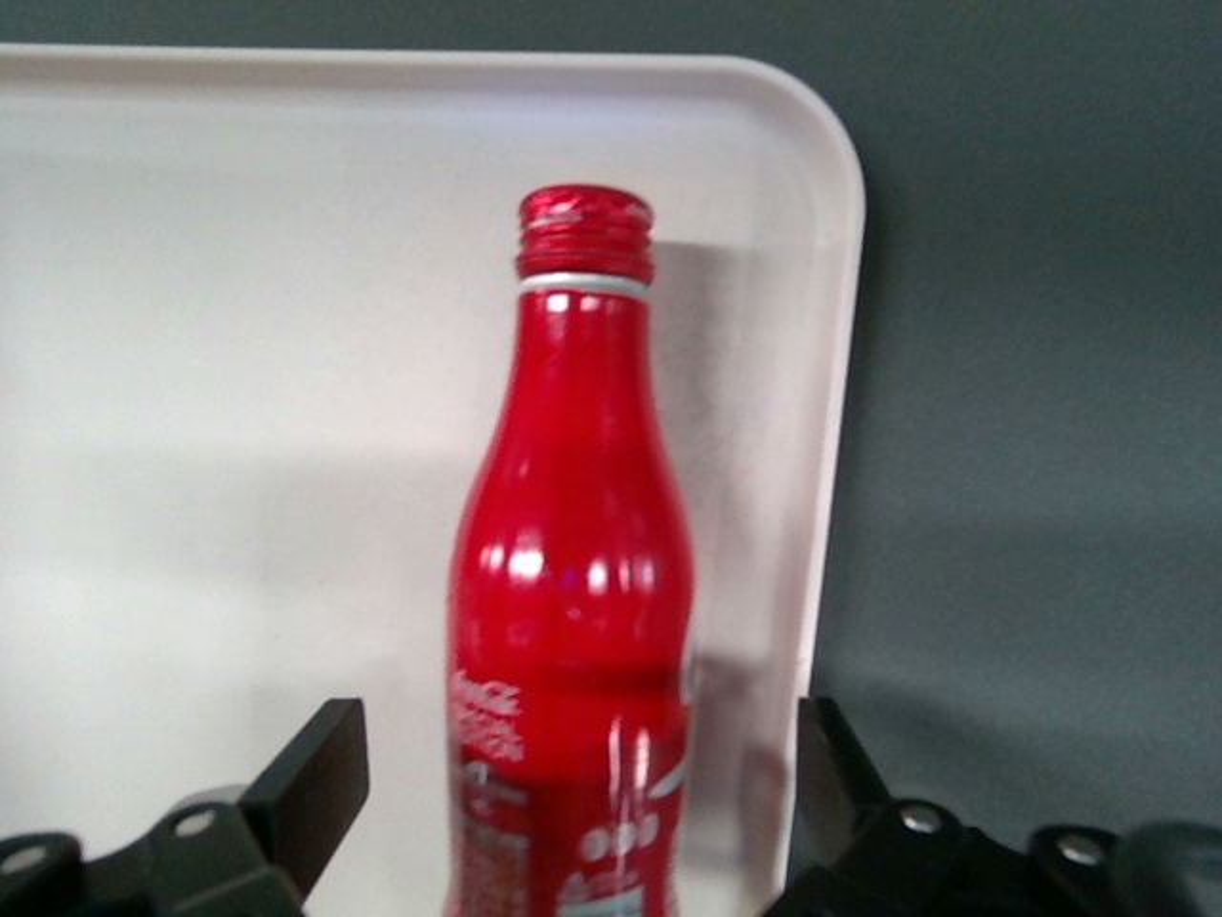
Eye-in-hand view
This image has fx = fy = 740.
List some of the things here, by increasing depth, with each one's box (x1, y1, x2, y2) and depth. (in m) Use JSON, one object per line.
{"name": "red bottle", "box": [447, 185, 693, 917], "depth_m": 0.143}
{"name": "white tray", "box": [0, 46, 863, 917], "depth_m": 0.209}

